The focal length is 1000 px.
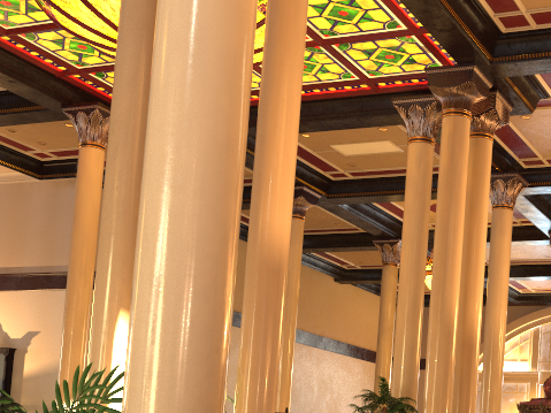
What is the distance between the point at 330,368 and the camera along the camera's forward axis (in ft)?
88.3

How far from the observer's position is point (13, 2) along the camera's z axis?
42.8 ft

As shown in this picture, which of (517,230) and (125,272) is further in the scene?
(517,230)

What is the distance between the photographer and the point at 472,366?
12.4 m

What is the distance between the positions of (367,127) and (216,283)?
37.9 ft

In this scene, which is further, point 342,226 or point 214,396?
point 342,226

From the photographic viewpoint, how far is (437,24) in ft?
37.5

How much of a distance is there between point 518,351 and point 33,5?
19451mm

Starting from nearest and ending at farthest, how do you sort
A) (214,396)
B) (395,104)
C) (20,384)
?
(214,396)
(395,104)
(20,384)

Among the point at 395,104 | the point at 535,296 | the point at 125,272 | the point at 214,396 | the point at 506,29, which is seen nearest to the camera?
the point at 214,396

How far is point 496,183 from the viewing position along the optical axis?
53.7 ft

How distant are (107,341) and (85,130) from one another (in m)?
7.68

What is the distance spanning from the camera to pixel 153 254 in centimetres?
359

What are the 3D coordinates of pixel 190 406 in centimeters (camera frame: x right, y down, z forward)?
(-29, 68, 344)

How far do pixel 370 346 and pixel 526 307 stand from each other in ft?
15.6

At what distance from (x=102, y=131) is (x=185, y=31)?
11.9m

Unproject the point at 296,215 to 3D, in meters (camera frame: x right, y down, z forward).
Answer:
(0.36, 0.17, 18.37)

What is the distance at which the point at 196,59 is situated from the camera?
3724mm

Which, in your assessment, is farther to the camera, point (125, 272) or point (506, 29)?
point (506, 29)

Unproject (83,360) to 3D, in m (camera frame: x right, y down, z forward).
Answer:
(-2.66, 2.19, 14.68)

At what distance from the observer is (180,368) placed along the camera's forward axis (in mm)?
3465

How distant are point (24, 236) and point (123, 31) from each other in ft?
41.3

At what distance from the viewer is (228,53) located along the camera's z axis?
148 inches
